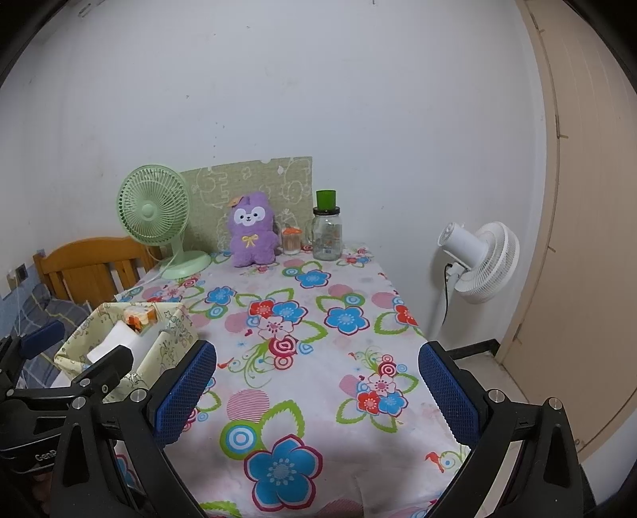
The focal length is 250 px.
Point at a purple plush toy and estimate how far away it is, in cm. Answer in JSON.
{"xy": [253, 243], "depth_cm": 64.3}
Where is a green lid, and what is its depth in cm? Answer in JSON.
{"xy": [326, 198], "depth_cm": 60.9}
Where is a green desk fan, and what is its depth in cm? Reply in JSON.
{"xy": [153, 200], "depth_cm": 48.0}
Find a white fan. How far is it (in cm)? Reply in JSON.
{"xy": [485, 256], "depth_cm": 63.2}
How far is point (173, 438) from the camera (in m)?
0.06
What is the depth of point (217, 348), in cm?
37.2
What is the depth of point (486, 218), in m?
0.79
